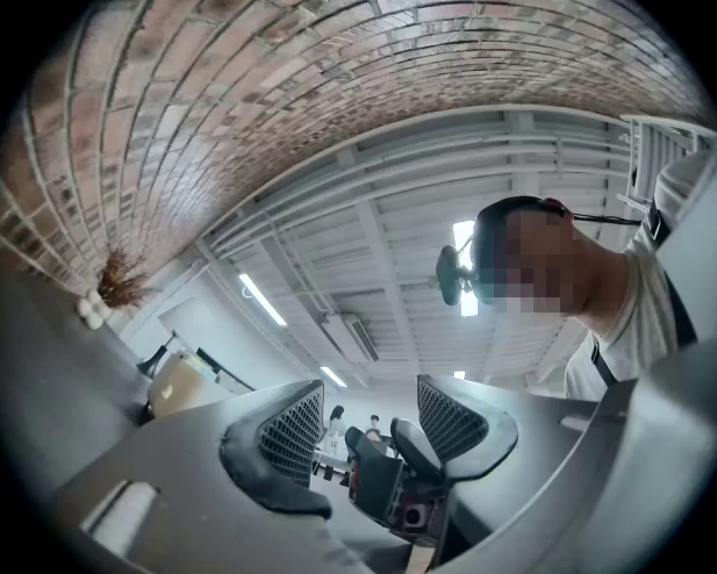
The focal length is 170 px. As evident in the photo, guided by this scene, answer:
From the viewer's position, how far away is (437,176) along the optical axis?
123.6 centimetres

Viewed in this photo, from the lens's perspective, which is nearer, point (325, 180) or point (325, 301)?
point (325, 180)

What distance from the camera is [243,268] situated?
3186 millimetres

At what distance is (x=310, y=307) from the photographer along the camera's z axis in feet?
9.891

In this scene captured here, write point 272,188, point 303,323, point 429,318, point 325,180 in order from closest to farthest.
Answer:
point 325,180 < point 272,188 < point 429,318 < point 303,323

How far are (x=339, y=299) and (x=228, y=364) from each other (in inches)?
107.90

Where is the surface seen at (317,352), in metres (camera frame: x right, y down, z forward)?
(-1.098, 1.769, 4.502)

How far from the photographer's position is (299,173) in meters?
1.798

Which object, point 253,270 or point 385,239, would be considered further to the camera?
point 253,270

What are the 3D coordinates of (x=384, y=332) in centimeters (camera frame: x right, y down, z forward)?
(49.3, 89.1, 330.5)

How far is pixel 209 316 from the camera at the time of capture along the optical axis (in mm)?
2821

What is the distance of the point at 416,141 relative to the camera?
134.1cm

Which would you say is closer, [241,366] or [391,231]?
[391,231]

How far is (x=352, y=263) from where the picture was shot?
8.114 ft

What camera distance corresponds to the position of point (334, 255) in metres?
2.463

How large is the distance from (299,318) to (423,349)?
2.717 metres

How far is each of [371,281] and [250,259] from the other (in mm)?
2261

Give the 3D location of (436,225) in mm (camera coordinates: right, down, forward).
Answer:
(887, -700, 1841)

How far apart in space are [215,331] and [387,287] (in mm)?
3380

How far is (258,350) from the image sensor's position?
11.838 feet

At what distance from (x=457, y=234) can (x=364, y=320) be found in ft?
7.361

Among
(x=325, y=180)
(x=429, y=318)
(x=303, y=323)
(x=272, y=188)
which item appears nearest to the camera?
(x=325, y=180)

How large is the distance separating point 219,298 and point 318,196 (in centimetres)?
303.6
